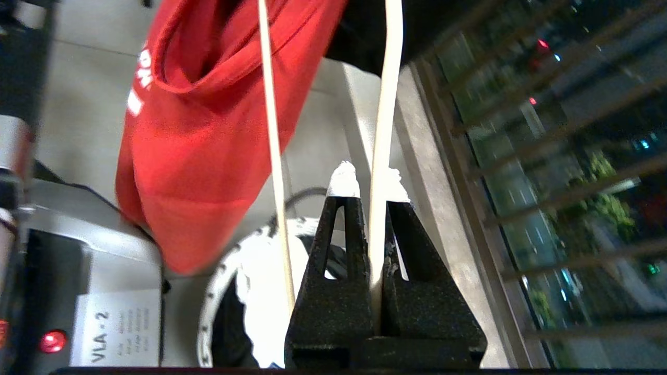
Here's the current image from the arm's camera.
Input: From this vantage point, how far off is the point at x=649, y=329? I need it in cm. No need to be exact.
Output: Maybe 55 cm.
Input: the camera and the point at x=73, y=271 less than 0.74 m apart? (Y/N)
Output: Y
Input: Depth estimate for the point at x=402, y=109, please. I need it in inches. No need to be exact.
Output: Approximately 37 in.
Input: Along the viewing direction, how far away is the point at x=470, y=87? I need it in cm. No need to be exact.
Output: That's 84 cm.
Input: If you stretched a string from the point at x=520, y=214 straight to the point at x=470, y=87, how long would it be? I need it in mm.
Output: Roughly 336 mm.
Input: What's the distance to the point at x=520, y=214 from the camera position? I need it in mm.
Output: That's 740 mm.
